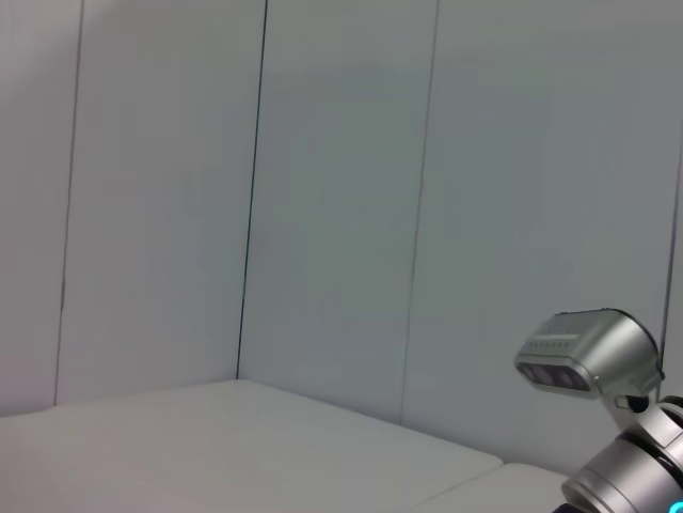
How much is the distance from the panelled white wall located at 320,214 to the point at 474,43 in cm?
40.4
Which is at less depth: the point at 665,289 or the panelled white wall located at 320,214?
point at 665,289
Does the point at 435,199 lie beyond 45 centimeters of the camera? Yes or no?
Yes
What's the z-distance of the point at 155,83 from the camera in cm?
113.1
